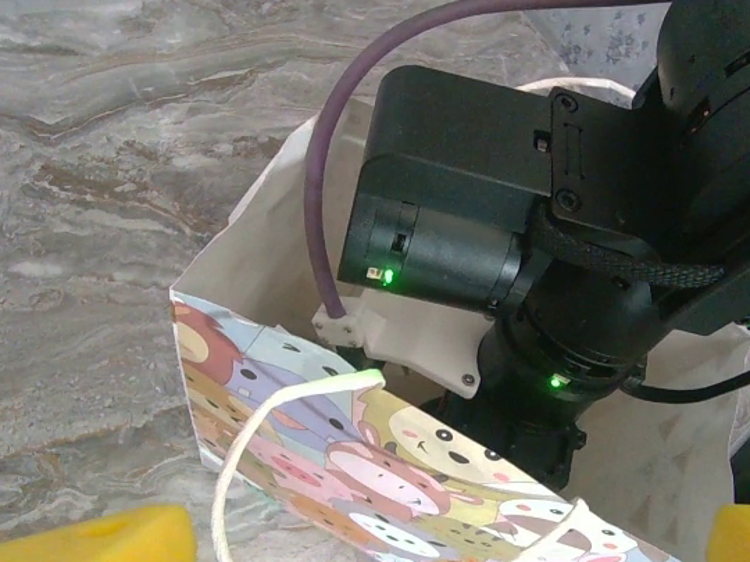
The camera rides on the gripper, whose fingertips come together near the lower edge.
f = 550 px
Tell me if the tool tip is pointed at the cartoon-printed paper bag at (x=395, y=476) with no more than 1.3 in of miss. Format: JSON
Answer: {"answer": false}
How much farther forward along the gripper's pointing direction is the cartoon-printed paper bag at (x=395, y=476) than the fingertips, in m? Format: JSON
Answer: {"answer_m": 0.106}
